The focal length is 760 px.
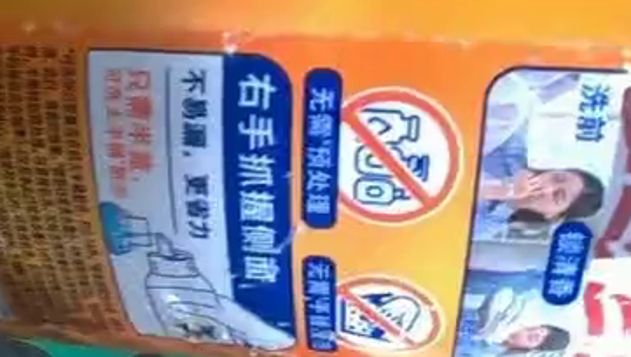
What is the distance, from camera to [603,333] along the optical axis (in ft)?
0.318

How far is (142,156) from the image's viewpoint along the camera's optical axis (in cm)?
8.9

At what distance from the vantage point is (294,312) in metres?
0.099

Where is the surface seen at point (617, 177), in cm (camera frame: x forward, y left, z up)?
(8.7, -3.3, 0.0)

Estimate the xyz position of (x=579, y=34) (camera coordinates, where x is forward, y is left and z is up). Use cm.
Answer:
(7.9, -2.7, 1.5)

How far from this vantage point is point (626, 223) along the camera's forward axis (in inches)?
3.50

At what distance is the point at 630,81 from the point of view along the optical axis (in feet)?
0.267

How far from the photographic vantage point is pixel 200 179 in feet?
0.306

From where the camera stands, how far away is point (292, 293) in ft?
0.319

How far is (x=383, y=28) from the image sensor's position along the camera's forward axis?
80mm

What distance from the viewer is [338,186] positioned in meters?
0.092

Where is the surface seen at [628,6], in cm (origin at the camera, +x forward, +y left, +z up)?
(8.0, -3.2, 1.8)
